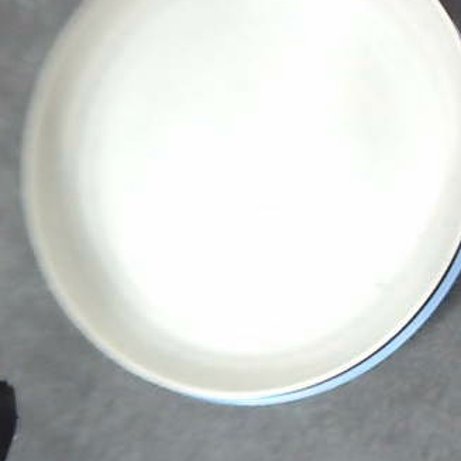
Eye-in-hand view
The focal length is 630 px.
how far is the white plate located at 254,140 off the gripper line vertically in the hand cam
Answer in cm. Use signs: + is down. -1.2
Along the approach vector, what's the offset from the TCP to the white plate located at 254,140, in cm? 18.8
